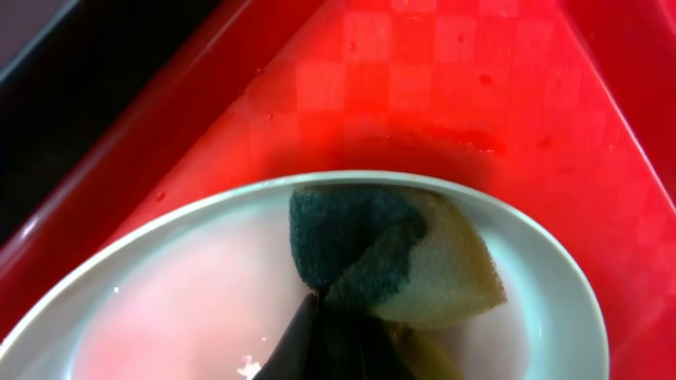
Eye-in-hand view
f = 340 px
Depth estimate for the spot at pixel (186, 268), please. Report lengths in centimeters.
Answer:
9.5 cm
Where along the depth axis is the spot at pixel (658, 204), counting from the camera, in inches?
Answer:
4.9 in
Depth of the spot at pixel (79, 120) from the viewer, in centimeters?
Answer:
7.8 cm
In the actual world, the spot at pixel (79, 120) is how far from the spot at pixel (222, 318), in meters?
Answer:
0.063 m
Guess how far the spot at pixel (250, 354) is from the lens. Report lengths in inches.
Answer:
4.1 in
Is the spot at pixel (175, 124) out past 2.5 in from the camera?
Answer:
Yes
